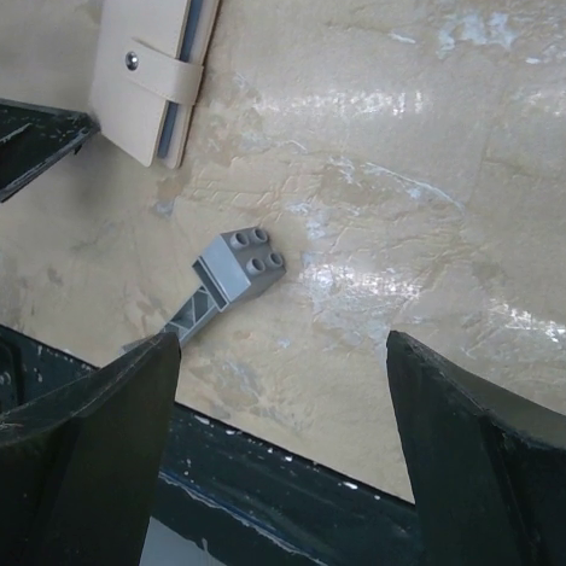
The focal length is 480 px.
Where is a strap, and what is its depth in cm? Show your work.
Position in the image: (171, 77)
Edge pixels: (153, 92), (166, 56)
Apparent size = sqrt((166 - 153)**2 + (92 - 56)**2) = 38 px
Real size ~ 2.1 cm
Distance from the camera = focal length * real size / apparent size = 480 * 2.1 / 38 = 26.5 cm
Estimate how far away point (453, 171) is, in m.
0.200
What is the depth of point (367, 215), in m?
0.227
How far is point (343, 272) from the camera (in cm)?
24.2
